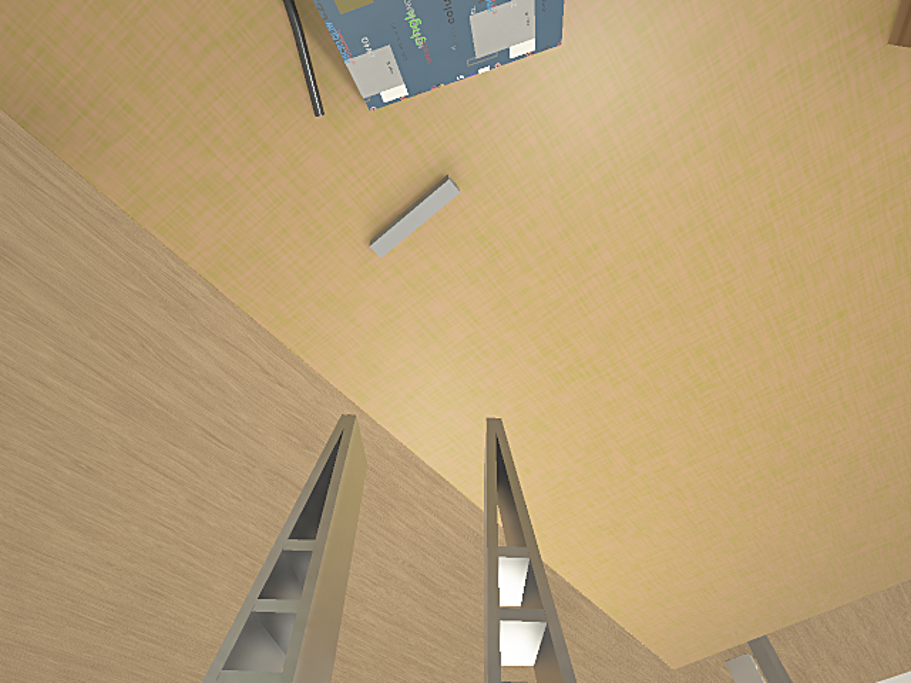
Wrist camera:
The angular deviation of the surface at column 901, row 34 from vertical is 0°.
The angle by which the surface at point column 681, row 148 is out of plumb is 90°.
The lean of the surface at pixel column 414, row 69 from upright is 47°.
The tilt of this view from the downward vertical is 36°.
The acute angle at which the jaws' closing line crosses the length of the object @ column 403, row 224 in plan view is 39°.
